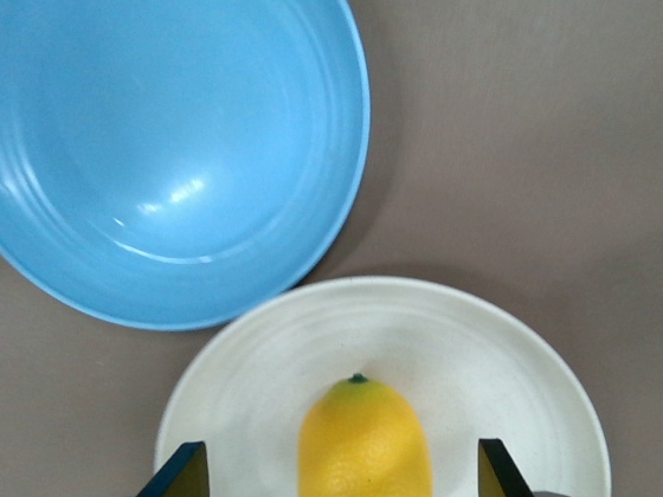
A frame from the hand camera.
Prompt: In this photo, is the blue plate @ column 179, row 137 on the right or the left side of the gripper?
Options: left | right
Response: left

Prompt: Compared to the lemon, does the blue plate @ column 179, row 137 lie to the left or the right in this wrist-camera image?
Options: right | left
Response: left

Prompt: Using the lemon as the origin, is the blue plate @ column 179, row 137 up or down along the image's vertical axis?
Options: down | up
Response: up

